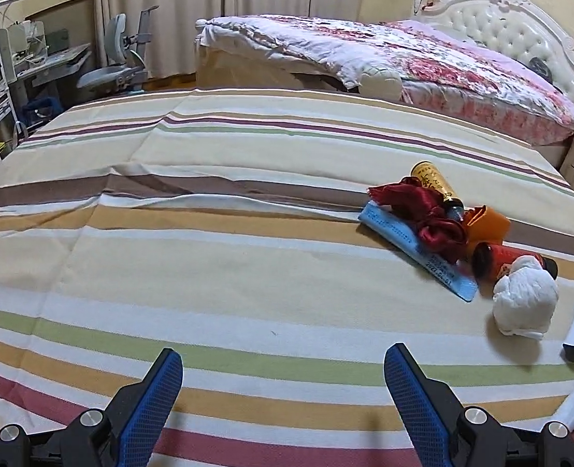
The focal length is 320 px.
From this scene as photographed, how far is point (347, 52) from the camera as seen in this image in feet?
2.209

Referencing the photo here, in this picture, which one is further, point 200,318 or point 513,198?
point 513,198

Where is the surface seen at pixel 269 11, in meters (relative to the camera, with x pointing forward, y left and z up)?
(2.379, 0.146, 2.041)

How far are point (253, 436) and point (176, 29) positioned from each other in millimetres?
2925

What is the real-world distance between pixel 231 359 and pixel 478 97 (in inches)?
39.20

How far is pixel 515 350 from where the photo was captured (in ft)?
0.456

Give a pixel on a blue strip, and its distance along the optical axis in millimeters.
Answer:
(418, 252), 182 millimeters

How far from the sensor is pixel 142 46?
1795 millimetres

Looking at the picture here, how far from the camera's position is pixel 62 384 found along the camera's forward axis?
111 millimetres

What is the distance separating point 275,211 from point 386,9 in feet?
11.461

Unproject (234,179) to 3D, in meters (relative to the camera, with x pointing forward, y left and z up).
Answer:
(0.238, 0.039, 0.042)

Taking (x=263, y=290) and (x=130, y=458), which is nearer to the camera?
(x=130, y=458)

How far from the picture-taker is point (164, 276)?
165 mm

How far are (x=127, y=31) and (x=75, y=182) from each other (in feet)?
8.458

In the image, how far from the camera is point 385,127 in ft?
1.120

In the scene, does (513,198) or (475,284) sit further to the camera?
(513,198)

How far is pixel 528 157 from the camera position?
13.94 inches

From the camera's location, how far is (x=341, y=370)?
131 millimetres
